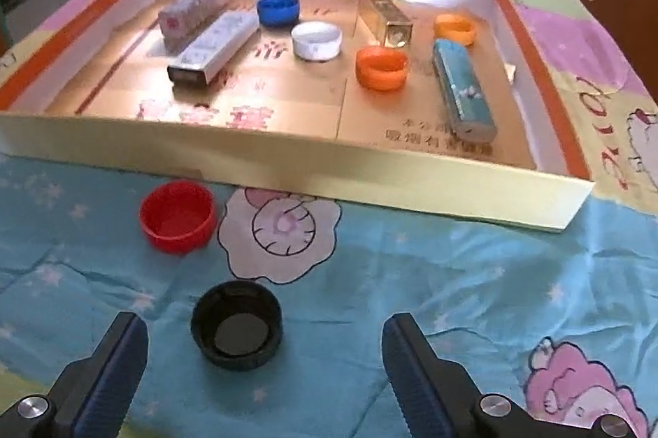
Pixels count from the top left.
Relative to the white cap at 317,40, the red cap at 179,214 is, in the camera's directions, 6.6 centimetres to the left, 10.2 centimetres down and 6.5 centimetres back.
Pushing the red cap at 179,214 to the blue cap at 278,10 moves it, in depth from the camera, farther
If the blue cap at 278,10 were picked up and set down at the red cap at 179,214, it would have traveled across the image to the left.
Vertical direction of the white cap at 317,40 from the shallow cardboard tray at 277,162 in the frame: up
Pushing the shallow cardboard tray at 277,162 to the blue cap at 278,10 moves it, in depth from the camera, farther
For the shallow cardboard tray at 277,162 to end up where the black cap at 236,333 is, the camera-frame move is 1.4 centimetres to the left, 6.0 centimetres down and 3.0 centimetres back.
